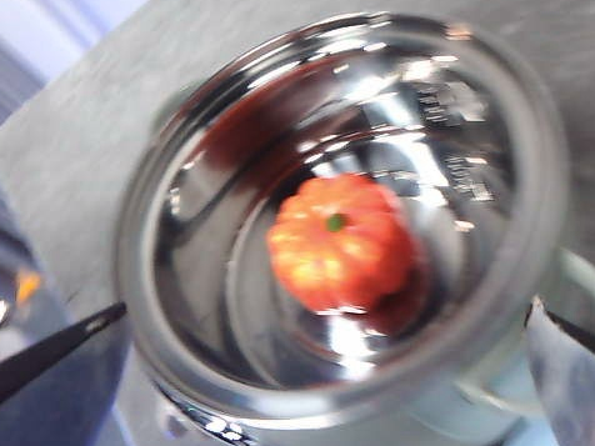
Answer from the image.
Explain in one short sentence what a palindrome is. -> A palindrome is a word or phrase that reads the same forwards and backwards.
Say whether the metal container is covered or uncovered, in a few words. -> Uncovered, open at the top.
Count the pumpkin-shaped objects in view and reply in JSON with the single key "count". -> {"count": 1}
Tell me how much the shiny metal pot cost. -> Can't tell from the photo.
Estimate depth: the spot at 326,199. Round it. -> 0.31 meters from the camera.
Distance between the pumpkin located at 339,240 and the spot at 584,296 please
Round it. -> It comes to 0.12 meters.
